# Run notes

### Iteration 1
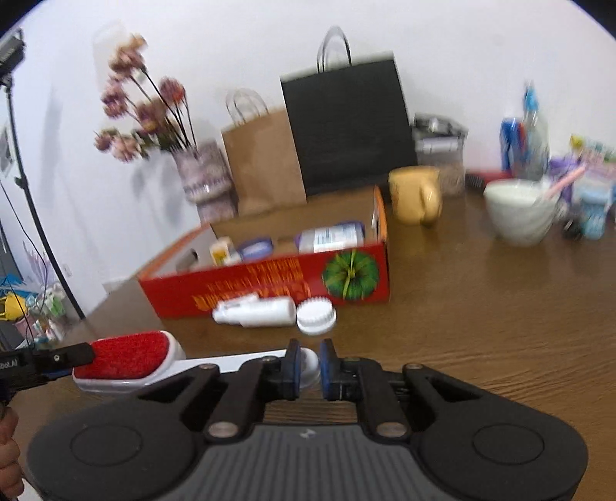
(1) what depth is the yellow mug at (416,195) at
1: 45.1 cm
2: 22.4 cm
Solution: 1
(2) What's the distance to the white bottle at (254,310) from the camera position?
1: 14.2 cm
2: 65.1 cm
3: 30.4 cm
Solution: 3
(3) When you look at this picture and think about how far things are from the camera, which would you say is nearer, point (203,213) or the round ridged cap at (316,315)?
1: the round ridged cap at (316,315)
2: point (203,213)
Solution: 1
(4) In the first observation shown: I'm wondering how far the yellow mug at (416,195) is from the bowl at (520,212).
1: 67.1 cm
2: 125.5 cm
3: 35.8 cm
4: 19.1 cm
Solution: 4
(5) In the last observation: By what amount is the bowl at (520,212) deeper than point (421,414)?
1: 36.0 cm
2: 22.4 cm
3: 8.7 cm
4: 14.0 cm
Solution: 2

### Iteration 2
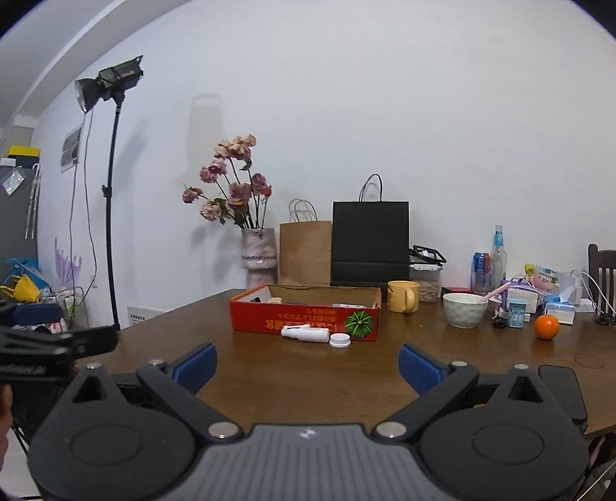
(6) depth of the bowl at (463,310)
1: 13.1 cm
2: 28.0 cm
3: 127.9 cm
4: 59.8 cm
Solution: 4

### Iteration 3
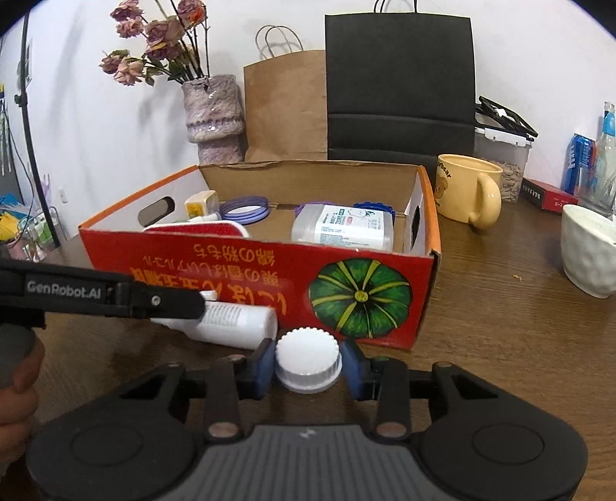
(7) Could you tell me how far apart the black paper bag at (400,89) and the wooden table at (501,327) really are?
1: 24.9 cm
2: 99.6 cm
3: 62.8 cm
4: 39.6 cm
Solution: 4
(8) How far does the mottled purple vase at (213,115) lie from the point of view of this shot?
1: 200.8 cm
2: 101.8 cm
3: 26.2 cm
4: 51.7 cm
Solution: 4

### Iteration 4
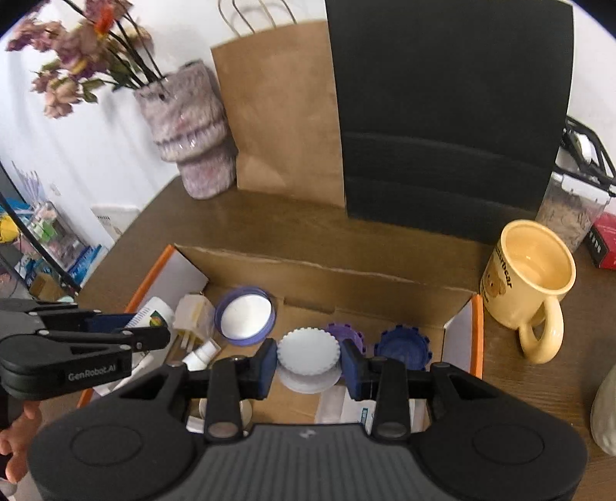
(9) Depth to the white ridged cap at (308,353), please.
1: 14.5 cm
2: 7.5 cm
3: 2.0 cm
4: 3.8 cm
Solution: 1
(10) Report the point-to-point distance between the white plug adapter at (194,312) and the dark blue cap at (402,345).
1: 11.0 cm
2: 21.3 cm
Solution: 2
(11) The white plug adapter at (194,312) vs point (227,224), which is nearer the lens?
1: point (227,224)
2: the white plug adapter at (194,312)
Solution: 2
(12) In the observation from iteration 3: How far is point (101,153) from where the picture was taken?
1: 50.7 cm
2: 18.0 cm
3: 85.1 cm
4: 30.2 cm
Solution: 3
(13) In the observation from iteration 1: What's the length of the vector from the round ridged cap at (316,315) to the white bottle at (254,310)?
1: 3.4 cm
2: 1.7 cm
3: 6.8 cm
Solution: 3
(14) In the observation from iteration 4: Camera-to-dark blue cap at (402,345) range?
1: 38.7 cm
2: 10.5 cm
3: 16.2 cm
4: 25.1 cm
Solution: 4
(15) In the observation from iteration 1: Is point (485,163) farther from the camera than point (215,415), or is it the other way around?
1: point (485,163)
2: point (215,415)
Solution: 1
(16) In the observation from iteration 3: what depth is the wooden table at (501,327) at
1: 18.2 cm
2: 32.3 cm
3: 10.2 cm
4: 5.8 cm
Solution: 1
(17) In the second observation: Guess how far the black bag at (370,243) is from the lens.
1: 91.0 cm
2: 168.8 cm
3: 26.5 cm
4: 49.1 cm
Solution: 1
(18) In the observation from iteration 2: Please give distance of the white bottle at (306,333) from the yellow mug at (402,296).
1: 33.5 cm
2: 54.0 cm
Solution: 1
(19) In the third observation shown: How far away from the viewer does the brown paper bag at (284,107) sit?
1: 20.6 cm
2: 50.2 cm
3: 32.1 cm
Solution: 2
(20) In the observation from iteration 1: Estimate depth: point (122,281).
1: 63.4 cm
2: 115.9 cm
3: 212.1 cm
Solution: 2
